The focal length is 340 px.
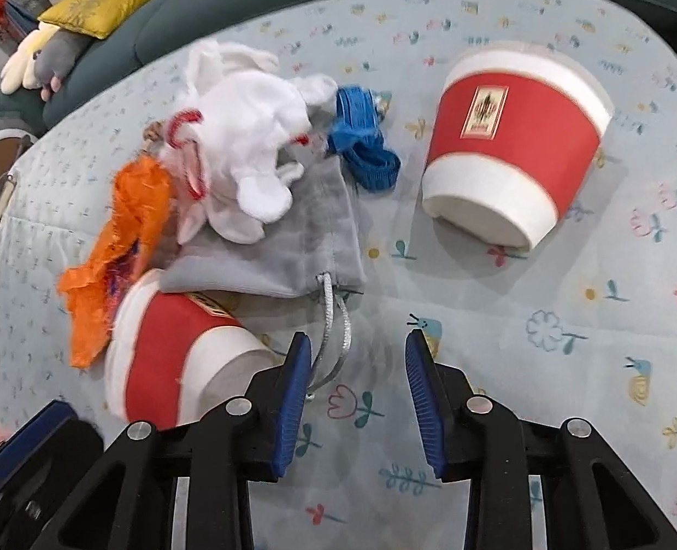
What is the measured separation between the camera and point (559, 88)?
4.00 inches

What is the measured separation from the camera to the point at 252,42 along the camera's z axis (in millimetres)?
259

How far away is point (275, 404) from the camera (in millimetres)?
83

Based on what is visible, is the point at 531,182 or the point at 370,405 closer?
the point at 531,182

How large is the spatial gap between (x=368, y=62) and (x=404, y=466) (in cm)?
23.4

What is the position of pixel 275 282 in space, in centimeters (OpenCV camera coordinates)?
(-2.7, 0.4, 14.6)

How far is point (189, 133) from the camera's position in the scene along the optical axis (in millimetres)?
128

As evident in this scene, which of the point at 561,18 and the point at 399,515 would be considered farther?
the point at 561,18

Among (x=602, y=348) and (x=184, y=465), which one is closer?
(x=184, y=465)

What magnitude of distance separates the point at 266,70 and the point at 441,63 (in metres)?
0.109

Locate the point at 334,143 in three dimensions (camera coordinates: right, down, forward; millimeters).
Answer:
(-3, -64, 158)

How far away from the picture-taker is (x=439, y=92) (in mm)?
170

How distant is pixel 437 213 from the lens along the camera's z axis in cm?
13.7

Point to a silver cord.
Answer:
(347, 332)

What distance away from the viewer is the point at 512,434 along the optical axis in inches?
2.54

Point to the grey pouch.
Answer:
[292,241]

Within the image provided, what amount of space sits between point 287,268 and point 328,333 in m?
0.034

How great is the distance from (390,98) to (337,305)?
0.125 meters

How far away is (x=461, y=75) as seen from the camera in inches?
5.23
